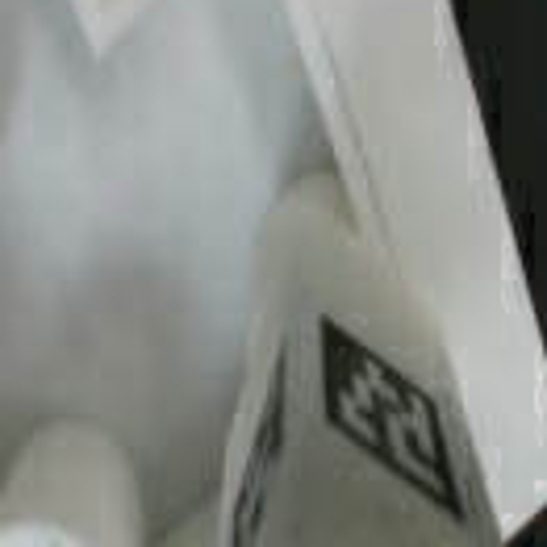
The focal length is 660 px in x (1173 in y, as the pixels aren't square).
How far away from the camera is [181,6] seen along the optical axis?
14.0 cm

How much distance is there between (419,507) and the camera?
81mm

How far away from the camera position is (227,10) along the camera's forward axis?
140mm

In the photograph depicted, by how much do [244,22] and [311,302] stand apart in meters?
0.052

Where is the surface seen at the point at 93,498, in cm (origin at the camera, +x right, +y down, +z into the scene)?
(-3.9, 2.8, 14.6)

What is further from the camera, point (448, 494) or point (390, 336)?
point (390, 336)

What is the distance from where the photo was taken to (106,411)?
0.522 feet

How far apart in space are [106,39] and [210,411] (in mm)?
61

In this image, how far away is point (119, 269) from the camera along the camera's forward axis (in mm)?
152

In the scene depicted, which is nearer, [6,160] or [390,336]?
[390,336]

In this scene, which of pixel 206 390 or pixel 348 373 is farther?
pixel 206 390

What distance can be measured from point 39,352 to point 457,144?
0.322 ft

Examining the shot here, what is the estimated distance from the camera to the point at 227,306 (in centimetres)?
15.3

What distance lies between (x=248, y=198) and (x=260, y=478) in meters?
0.063

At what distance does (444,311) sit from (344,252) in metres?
0.021

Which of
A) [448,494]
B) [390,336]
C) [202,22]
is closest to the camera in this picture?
[448,494]

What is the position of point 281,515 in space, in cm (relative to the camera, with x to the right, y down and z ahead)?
(0.1, 1.5, 7.3)

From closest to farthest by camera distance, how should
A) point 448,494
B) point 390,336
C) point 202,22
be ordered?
point 448,494 → point 390,336 → point 202,22

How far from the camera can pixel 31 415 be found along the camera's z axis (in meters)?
0.159

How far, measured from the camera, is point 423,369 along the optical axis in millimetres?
108

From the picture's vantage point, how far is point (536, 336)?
0.411 feet

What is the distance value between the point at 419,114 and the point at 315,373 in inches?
1.65

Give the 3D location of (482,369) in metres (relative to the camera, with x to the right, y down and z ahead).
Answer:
(0.041, 0.011, 0.126)
